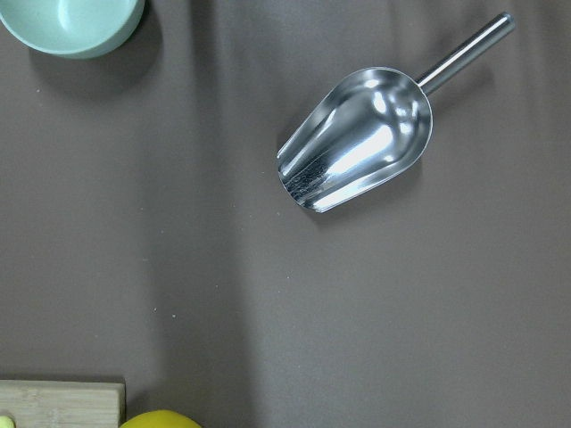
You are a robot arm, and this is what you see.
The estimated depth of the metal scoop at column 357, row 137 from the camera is 374 millimeters.
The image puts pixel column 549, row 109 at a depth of 398 millimeters.
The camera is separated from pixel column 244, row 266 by 404 millimeters.
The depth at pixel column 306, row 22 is 406 millimeters.
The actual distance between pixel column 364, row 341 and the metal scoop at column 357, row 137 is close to 195 millimeters.
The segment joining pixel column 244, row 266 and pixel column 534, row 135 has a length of 308 millimeters.
